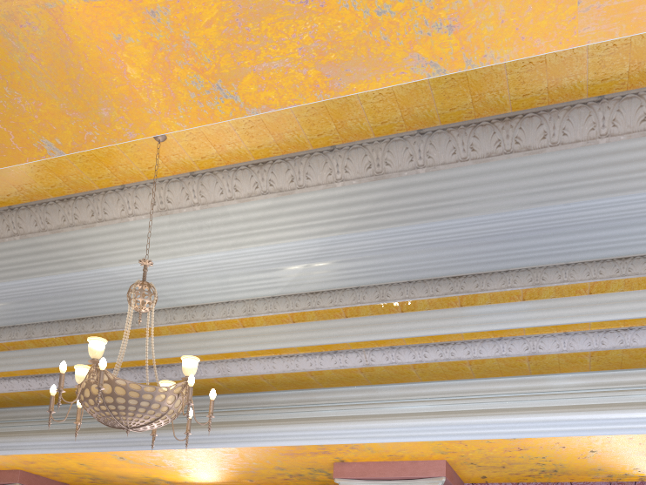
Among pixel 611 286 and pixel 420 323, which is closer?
pixel 611 286

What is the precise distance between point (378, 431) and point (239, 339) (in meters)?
1.37

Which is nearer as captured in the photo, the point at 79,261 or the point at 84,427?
the point at 79,261

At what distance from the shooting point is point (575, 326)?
538 centimetres

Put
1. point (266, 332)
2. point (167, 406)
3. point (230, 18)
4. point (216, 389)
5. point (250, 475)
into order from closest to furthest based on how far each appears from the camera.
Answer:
point (230, 18) → point (167, 406) → point (266, 332) → point (216, 389) → point (250, 475)

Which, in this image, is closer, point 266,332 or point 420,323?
point 420,323

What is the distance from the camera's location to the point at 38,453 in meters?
7.06

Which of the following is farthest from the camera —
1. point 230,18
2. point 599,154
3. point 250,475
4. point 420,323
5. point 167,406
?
point 250,475

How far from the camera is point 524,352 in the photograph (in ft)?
18.4

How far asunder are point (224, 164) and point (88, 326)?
1983mm

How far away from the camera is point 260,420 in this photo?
6.43 m

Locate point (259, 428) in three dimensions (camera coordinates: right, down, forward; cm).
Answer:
(-55, 155, 629)

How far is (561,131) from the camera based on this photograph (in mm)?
5060

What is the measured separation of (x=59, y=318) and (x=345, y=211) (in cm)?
288

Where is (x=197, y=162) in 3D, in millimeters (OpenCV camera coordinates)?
(-908, -548, 5751)

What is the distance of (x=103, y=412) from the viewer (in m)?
4.39

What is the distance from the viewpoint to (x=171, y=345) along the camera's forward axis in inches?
250

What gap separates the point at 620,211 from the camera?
5.12 metres

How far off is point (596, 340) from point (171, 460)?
4029 millimetres

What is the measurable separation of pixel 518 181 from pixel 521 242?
0.46 meters

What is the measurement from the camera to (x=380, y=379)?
6259 mm

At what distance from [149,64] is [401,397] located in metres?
4.52

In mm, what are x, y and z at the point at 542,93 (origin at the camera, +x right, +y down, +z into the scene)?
(1312, -840, 4997)
